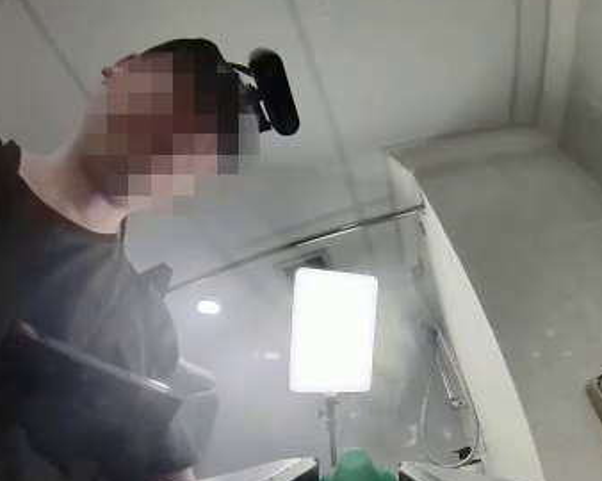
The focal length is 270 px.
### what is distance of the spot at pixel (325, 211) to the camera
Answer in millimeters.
Approximately 1097 mm

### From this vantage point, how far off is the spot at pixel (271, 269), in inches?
Approximately 50.8 in

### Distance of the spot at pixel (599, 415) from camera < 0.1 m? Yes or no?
No

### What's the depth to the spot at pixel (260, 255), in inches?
Approximately 38.9 in

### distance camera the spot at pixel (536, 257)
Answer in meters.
Approximately 0.490 m

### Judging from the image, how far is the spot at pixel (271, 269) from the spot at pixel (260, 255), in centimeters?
Approximately 31.4 cm

